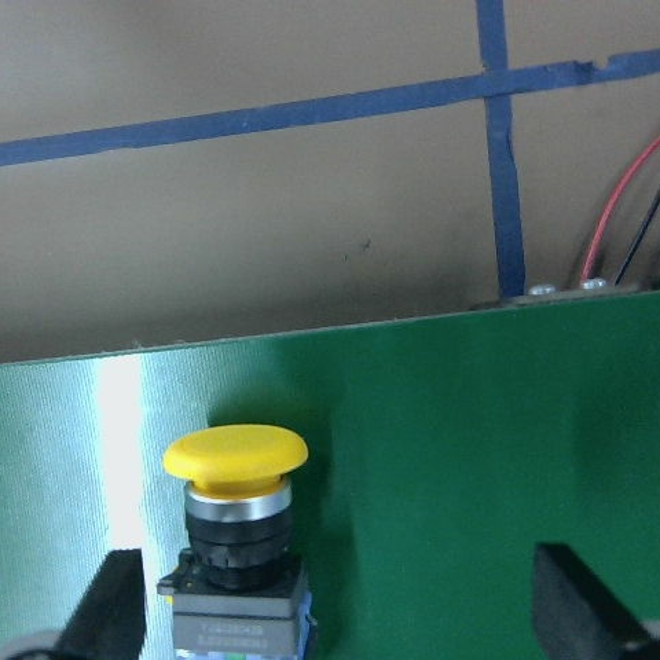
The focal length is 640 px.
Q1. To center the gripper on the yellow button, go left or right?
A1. Left.

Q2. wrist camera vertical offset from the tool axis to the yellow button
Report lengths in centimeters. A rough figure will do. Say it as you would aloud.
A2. Up: two centimetres.

